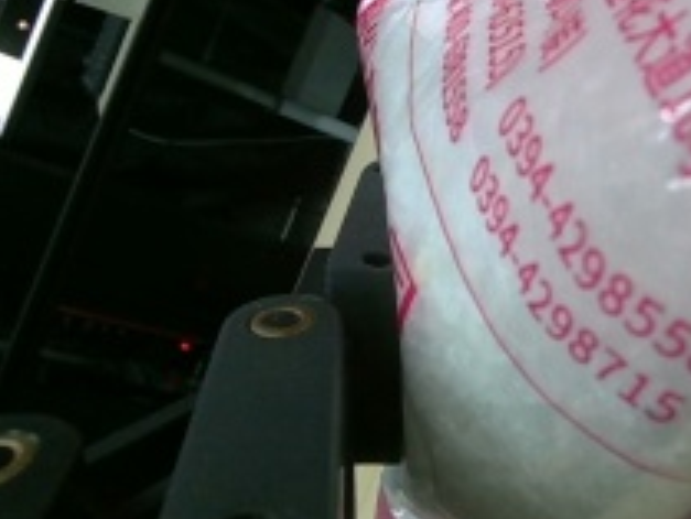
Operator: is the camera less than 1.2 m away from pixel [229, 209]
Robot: no
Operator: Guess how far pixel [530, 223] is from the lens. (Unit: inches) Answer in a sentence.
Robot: The camera sees pixel [530, 223] at a depth of 2.4 in.
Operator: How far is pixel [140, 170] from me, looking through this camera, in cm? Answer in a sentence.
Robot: Pixel [140, 170] is at a depth of 197.3 cm.
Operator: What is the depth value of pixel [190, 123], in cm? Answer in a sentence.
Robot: Pixel [190, 123] sits 182.3 cm from the camera.
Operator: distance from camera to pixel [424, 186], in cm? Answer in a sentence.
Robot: The depth of pixel [424, 186] is 7.2 cm.
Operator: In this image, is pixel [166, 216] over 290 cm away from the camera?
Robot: no
